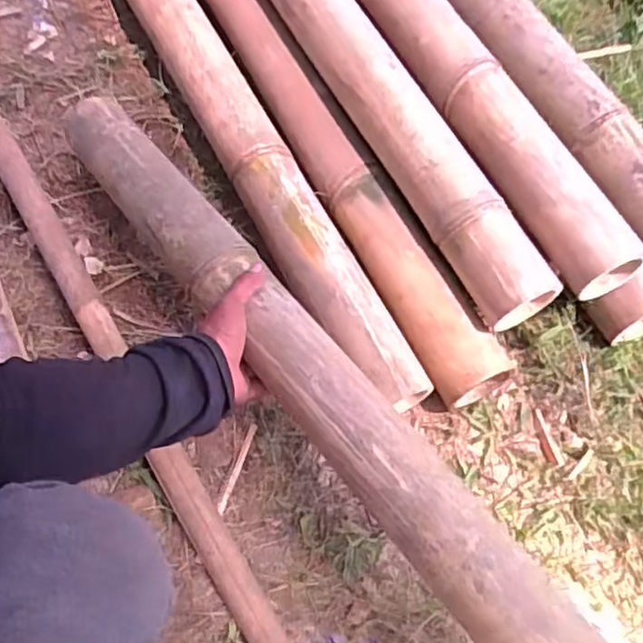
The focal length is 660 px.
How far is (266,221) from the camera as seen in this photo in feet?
2.666

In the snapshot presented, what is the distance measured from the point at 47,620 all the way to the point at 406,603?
0.472 m

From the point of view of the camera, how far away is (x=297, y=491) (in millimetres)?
707

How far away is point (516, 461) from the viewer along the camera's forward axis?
0.755 metres

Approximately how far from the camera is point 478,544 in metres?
0.515

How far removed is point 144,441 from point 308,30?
2.049 feet

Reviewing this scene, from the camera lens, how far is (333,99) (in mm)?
865

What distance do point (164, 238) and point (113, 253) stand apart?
0.149 meters

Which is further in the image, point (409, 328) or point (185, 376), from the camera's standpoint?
point (409, 328)

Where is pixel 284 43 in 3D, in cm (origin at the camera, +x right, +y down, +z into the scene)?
(-5.4, -37.4, 93.4)

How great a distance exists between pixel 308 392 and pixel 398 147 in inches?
13.02

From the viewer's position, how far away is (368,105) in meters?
0.792

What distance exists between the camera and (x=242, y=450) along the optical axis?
0.724 metres

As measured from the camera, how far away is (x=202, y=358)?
568 mm

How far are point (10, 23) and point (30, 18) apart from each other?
31mm

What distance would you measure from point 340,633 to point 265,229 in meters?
0.468

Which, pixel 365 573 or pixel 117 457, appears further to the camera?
pixel 365 573

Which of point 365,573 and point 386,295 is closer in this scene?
point 365,573

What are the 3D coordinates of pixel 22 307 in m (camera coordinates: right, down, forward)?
(-0.368, -0.015, 0.788)

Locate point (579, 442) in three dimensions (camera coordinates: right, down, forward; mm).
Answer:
(296, 142, 765)

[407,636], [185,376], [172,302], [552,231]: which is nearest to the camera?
[185,376]

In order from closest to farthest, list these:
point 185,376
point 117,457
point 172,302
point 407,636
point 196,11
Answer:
1. point 117,457
2. point 185,376
3. point 407,636
4. point 172,302
5. point 196,11

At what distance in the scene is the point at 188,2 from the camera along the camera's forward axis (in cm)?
96.6
